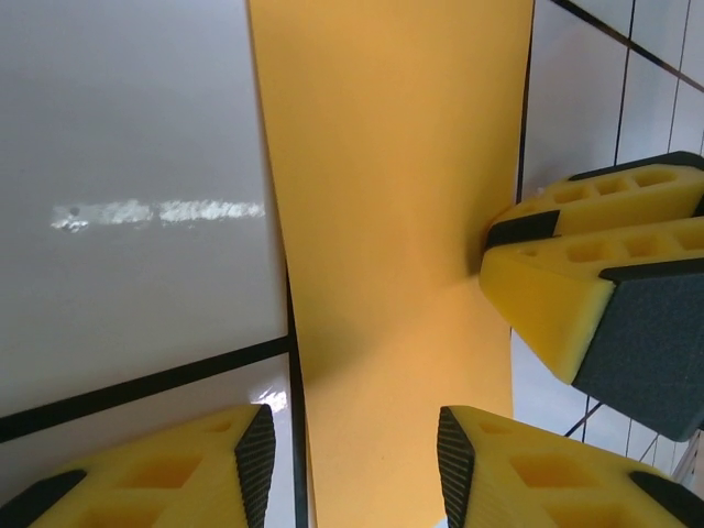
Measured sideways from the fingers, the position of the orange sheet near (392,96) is 0.9 centimetres right.
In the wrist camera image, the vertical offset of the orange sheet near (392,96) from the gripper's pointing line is 6.2 centimetres up.
